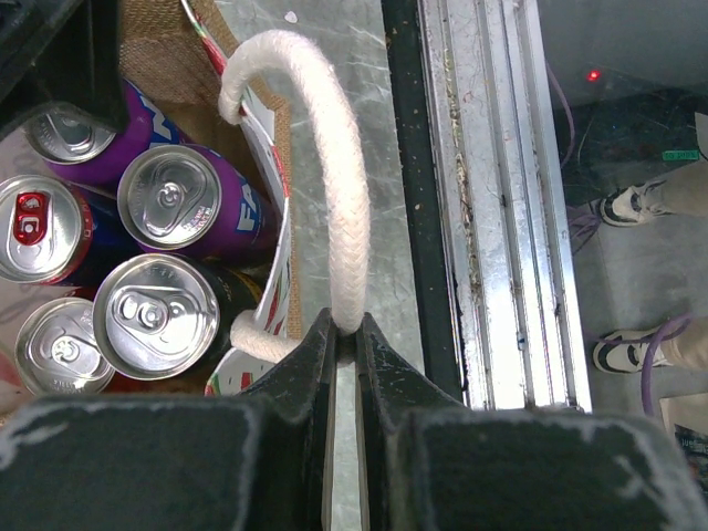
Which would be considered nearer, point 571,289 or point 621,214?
point 571,289

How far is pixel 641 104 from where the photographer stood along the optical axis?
0.741m

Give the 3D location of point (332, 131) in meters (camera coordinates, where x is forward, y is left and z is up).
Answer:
(0.101, 0.005, 0.032)

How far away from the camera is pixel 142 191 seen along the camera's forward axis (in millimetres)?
217

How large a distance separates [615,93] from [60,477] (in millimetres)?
909

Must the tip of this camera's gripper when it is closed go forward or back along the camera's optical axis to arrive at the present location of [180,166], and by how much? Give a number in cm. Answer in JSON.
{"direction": "forward", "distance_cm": 6.7}

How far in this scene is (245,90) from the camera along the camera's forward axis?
178 millimetres

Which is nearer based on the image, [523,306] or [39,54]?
[39,54]

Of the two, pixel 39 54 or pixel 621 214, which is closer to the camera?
pixel 39 54

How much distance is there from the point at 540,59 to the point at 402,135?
0.397 ft

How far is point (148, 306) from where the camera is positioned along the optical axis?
0.180 meters

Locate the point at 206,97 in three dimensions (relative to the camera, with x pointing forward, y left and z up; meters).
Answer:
(0.285, 0.097, 0.113)

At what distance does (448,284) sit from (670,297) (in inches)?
42.21

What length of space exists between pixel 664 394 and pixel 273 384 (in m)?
1.271

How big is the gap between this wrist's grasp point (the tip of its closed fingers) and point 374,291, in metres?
0.178

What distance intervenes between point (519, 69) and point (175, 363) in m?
0.321

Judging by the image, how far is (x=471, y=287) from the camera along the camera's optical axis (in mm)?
328

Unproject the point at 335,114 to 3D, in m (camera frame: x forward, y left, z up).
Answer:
(0.102, 0.004, 0.036)

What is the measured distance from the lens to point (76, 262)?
20.0 cm

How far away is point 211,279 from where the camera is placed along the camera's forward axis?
18.5 centimetres

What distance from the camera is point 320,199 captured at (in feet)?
1.088

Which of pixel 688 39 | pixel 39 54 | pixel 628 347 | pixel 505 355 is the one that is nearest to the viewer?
pixel 39 54

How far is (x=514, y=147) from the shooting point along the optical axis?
331 millimetres

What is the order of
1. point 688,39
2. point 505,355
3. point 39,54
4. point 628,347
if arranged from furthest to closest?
point 628,347, point 688,39, point 505,355, point 39,54

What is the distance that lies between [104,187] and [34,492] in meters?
0.241

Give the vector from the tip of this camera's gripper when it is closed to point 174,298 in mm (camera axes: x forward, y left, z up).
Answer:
(31, 76, 6)

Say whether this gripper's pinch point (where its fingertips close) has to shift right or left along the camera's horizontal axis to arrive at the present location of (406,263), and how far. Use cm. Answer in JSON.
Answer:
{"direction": "right", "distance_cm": 3.9}
